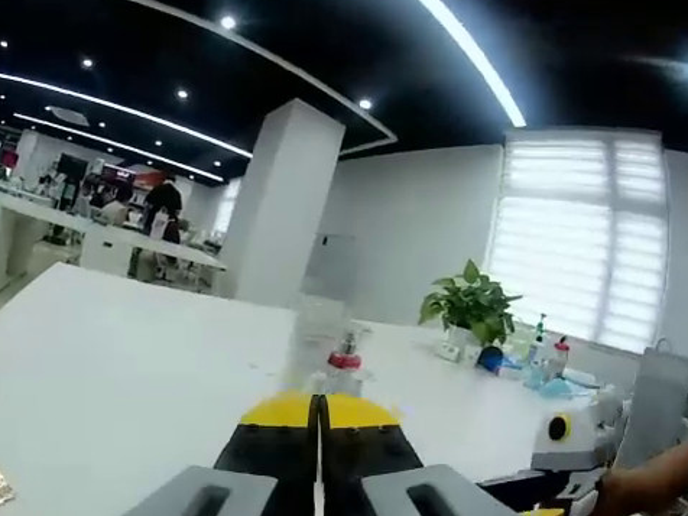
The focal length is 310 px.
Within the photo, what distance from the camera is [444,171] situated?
2.856 meters

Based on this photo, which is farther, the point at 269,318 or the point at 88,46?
the point at 88,46

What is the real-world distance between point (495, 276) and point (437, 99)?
1.646 meters

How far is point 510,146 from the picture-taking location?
7.935 ft

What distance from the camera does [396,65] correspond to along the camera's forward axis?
7.120 ft

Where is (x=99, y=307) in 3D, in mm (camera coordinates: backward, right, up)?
(-470, -494, -105)

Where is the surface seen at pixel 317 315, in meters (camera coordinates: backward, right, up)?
(-0.293, -0.025, -0.056)

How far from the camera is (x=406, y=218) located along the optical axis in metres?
3.036

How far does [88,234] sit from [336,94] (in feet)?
8.000

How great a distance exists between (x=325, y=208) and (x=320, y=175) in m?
0.921

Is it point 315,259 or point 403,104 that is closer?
point 403,104

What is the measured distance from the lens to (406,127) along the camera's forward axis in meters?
3.045

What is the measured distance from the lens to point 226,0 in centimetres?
161.8

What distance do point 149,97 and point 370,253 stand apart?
367.5 cm

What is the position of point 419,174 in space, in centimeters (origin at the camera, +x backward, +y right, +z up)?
(-304.7, 80.3, 86.4)

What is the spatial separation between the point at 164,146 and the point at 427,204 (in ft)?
15.108

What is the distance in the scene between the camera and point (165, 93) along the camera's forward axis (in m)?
3.103

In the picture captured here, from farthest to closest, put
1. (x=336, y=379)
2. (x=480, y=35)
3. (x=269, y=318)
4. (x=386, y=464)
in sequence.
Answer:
(x=480, y=35), (x=269, y=318), (x=336, y=379), (x=386, y=464)

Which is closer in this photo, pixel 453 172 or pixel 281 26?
pixel 281 26

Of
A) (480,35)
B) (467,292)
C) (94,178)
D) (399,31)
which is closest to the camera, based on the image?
(467,292)

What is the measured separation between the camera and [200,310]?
30.18 inches

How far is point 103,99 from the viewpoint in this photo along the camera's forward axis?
317.7cm

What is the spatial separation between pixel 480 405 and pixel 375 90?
2743mm
